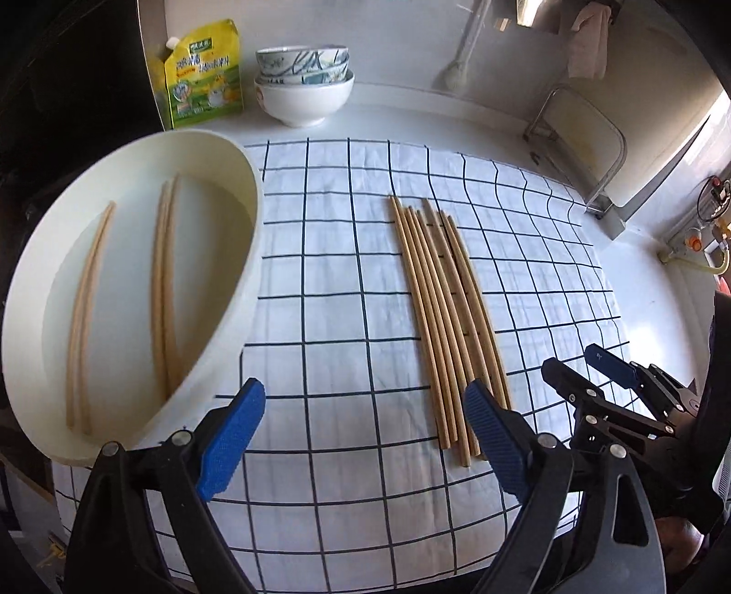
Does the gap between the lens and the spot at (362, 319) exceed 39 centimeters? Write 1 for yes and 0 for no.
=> 0
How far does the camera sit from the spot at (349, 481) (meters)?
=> around 0.162 meters
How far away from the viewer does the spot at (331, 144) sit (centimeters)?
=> around 28.1 centimeters
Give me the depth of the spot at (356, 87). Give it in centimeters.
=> around 35.1 centimeters
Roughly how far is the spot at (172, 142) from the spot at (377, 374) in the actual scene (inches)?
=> around 11.2 inches
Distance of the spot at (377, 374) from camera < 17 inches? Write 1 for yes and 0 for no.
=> 1
